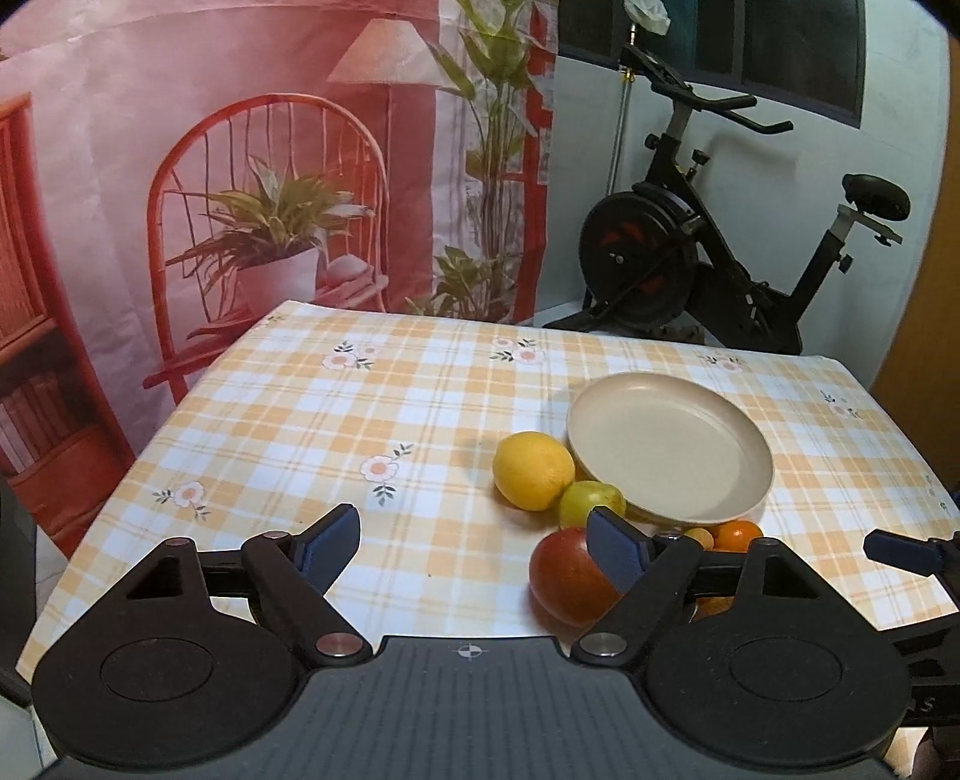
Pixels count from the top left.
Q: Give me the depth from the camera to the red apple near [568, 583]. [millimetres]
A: 229 millimetres.
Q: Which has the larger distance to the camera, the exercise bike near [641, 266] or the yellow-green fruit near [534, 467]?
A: The exercise bike.
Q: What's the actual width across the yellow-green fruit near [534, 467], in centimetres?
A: 5.7 centimetres.
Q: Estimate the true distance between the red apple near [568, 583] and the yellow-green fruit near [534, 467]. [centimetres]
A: 9.3 centimetres.
